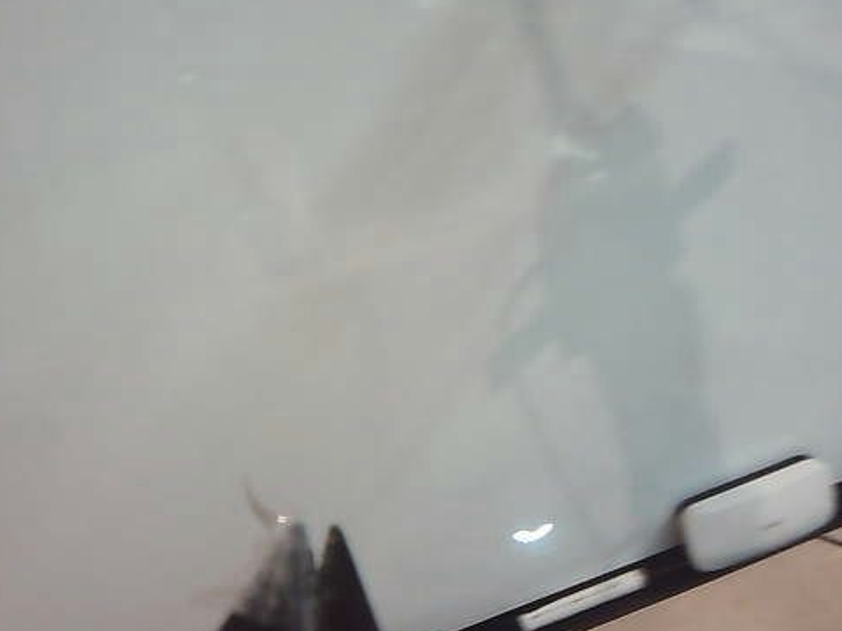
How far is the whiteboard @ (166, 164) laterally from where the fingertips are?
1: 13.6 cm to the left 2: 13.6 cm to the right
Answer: 1: 13.6 cm to the left
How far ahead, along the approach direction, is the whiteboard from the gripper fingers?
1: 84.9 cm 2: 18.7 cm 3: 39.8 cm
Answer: 3: 39.8 cm
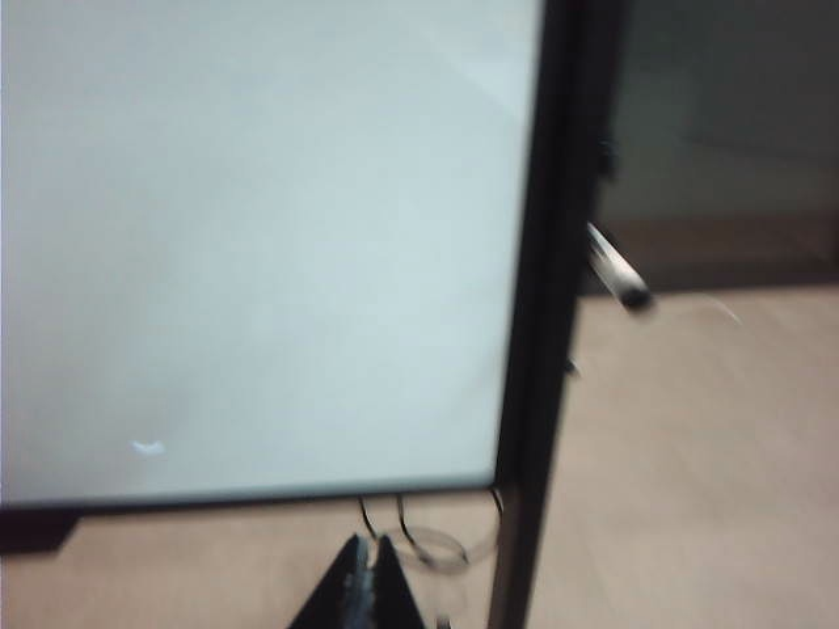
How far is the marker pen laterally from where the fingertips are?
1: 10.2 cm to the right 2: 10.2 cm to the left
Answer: 1: 10.2 cm to the right
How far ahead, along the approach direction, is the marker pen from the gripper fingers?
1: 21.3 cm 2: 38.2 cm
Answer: 1: 21.3 cm
